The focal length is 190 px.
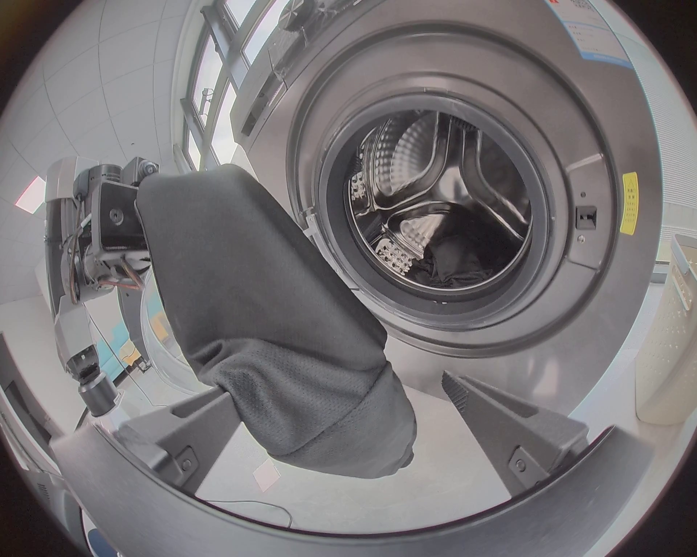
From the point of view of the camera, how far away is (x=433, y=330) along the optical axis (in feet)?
1.03

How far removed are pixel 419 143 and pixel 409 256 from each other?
326mm

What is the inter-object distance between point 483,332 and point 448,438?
1.000 feet

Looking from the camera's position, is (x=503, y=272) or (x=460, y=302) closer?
(x=503, y=272)

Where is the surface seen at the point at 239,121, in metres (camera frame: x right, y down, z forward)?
(-0.217, -0.309, 0.270)

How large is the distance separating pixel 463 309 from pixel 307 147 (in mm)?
346

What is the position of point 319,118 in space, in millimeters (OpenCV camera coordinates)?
(-42, -217, 207)

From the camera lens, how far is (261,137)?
0.909ft

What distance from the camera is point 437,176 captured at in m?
0.40

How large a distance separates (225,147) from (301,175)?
91.81 inches

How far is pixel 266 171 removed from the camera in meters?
0.33

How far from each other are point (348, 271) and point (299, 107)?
286mm

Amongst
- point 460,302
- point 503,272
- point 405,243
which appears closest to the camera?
point 503,272

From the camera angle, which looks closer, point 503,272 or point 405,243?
point 503,272

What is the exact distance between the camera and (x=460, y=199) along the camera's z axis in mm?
398

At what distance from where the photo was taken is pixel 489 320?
221 mm

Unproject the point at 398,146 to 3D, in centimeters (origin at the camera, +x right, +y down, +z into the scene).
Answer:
(13.2, -35.6, 43.9)

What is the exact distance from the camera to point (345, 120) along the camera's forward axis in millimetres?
189

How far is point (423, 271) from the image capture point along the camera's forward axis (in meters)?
0.50

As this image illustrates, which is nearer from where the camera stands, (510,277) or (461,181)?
(510,277)

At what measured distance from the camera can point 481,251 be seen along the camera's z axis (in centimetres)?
37.4

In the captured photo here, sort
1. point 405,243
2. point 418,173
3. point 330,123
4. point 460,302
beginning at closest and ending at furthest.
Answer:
point 330,123, point 460,302, point 418,173, point 405,243

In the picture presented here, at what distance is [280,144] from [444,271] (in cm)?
39.8
